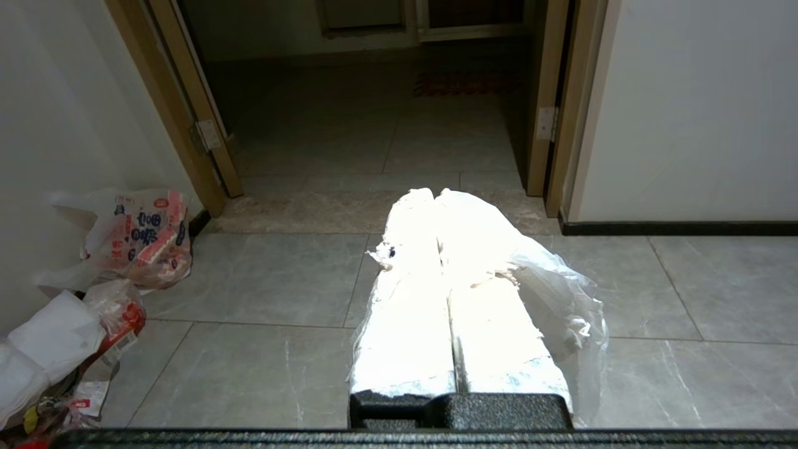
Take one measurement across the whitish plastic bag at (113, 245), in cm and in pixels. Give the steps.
Actual span ≈ 24.1 cm
Endpoints: (112, 189), (114, 277)
Apparent span = √((114 - 112)² + (277 - 189)²) = 88 px
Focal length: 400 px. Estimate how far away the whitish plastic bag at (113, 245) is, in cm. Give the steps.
Depth = focal length · actual span / apparent span = 400 · 24.1 / 88 = 109.5 cm
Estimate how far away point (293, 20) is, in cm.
264.8
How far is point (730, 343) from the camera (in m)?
0.844
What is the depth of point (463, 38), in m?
2.564
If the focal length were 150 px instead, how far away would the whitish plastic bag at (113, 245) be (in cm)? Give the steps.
Depth = focal length · actual span / apparent span = 150 · 24.1 / 88 = 41.1 cm
